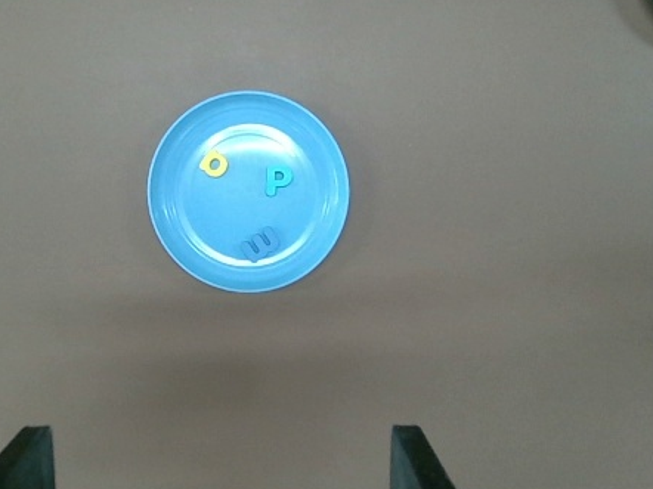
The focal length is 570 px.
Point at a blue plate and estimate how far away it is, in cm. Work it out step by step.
Position in the image: (312, 229)
Endpoints: (146, 192), (349, 192)
Size in the image = 349 − 146 = 203 px
Real size ≈ 19.8 cm
Depth = focal length × real size / size in the image = 570 × 19.8 / 203 = 55.6 cm
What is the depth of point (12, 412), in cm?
60.1
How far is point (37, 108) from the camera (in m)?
0.573
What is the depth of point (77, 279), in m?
0.590
